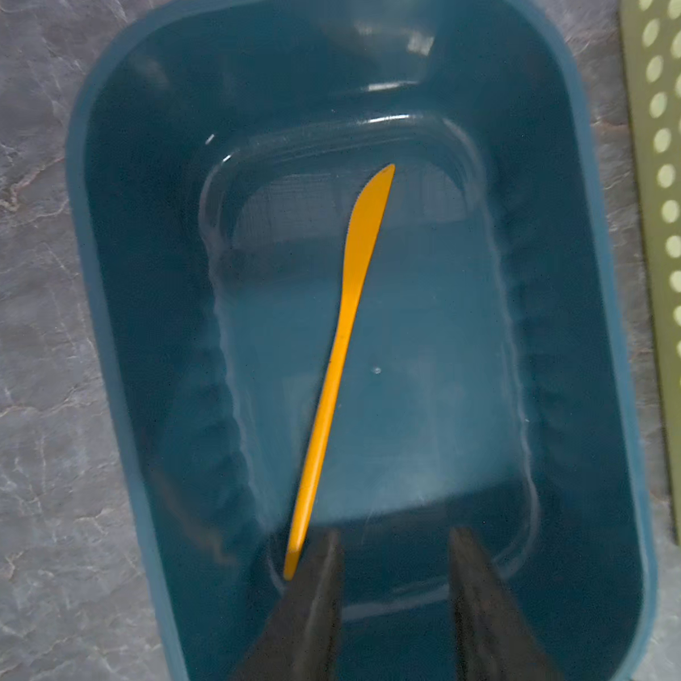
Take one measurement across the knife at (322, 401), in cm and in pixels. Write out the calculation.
Actual size: about 17.1 cm
Opposite edges: (287, 546), (378, 172)
Size in the image = sqrt((378 - 287)^2 + (546 - 172)^2) = 385 px
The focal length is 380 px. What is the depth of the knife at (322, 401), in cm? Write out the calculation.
Distance from the camera = focal length * actual size / size in the image = 380 * 17.1 / 385 = 16.9 cm
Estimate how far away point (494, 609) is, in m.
0.065
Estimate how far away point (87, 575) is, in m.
0.186
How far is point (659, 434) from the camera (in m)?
0.199
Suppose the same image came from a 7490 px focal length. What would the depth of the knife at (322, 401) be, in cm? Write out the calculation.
Distance from the camera = focal length * actual size / size in the image = 7490 * 17.1 / 385 = 332.7 cm
